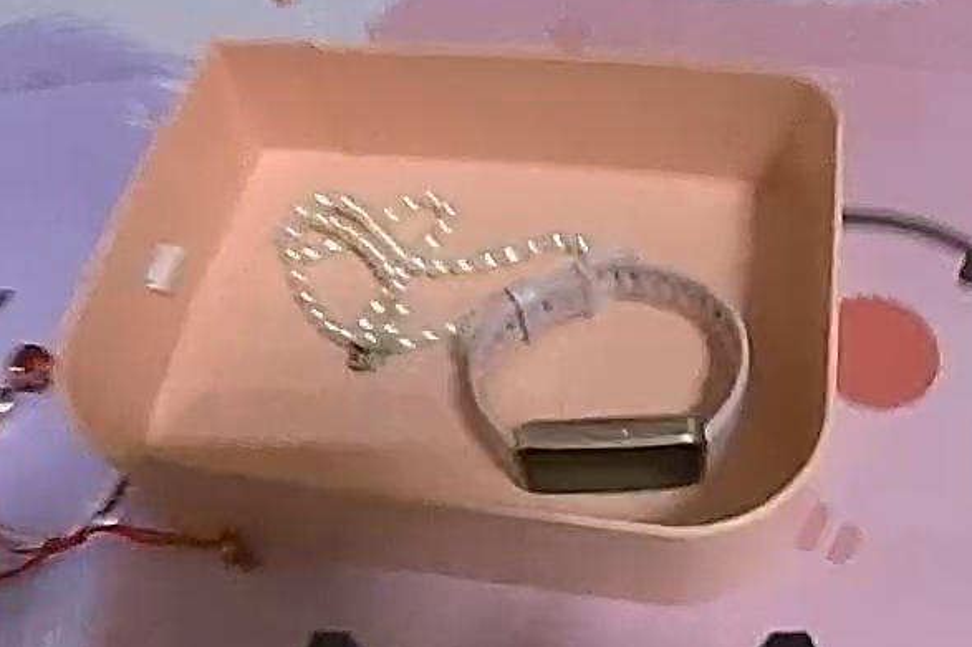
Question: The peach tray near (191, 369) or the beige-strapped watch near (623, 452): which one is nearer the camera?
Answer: the beige-strapped watch

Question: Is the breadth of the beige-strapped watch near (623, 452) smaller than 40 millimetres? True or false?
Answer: false

